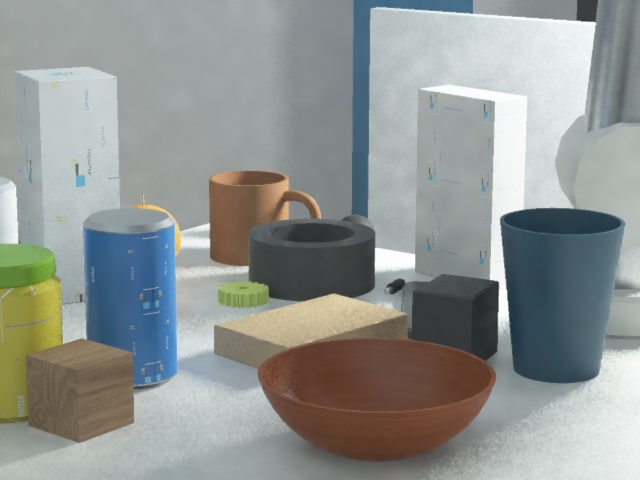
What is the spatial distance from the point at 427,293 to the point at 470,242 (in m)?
0.238

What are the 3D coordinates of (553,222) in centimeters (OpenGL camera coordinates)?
(17.8, 1.3, -123.9)

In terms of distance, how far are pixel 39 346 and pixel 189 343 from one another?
0.677ft

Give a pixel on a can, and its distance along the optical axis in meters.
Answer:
(133, 289), 1.153 meters

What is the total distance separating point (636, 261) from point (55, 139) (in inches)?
19.29

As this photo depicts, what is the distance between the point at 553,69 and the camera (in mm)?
1769

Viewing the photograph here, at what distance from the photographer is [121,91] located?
4050 millimetres

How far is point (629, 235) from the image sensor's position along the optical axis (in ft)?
4.226

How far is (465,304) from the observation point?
120.2 centimetres

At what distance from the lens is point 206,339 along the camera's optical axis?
4.249 feet

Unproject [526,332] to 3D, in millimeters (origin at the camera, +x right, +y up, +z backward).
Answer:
(152, -68, -1190)

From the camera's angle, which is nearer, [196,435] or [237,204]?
[196,435]

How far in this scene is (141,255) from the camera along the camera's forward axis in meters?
1.148

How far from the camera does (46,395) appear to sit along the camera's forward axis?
1081 millimetres

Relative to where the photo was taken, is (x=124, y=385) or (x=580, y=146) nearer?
(x=124, y=385)

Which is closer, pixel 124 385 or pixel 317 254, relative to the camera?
pixel 124 385

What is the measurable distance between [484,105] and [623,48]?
0.543ft

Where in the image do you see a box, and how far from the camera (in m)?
(467,179), 1.434 m

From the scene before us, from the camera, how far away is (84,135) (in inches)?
53.85
